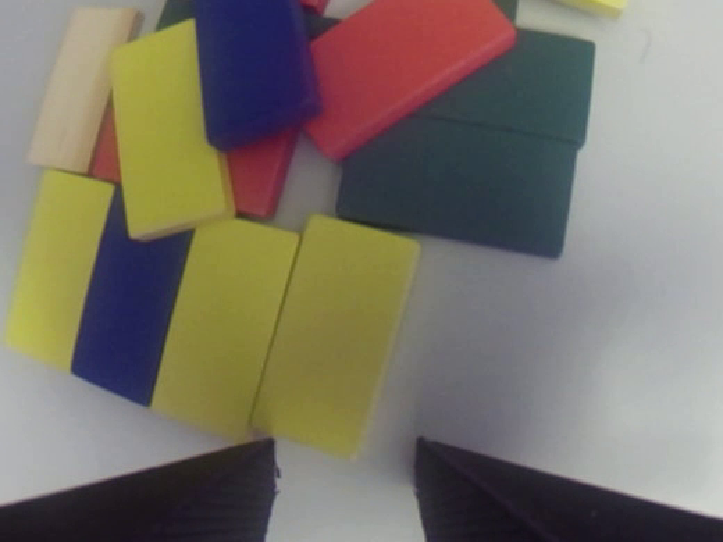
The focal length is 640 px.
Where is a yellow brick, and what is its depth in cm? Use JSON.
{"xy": [337, 335], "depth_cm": 11.5}
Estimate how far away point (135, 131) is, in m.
0.119
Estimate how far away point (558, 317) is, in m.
0.112
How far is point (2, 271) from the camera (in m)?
0.138
